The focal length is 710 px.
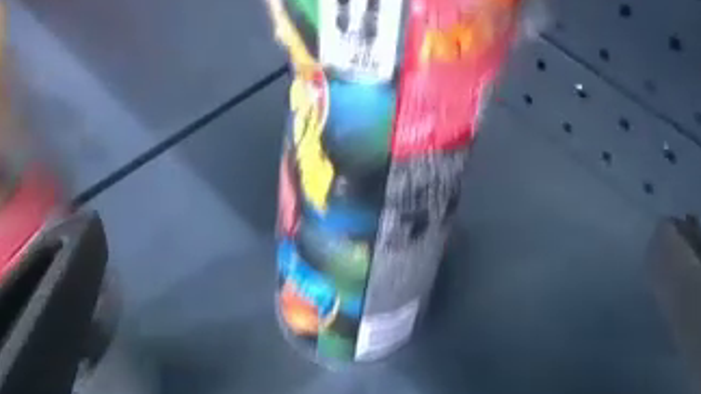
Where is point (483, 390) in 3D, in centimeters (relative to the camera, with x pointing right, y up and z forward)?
(5.7, -8.3, 30.1)

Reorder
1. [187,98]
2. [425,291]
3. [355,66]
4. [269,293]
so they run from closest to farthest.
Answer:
[355,66], [425,291], [269,293], [187,98]

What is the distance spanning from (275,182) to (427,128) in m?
0.196

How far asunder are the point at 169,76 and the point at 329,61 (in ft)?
0.873

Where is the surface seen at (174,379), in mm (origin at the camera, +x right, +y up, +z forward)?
(-74, -78, 295)

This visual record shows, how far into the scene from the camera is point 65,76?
0.397 m

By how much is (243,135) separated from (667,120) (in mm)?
203

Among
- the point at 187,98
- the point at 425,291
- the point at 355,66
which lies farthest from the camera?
the point at 187,98

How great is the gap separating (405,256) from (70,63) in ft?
0.864

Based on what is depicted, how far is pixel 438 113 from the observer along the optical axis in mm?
169

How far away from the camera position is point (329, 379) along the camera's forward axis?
30.0cm

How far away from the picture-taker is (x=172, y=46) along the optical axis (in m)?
0.415

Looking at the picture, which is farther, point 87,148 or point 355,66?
point 87,148

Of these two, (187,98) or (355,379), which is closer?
(355,379)

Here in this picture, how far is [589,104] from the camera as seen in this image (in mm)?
355

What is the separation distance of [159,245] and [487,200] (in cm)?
16.2

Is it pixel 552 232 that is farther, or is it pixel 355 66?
pixel 552 232

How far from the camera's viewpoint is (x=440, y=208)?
210mm

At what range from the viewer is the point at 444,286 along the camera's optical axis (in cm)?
32.9

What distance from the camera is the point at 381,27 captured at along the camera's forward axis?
14.6cm

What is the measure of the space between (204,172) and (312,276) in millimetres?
135

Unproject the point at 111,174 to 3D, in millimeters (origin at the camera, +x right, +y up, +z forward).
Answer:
(-120, 11, 360)

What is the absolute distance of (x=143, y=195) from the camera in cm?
35.3
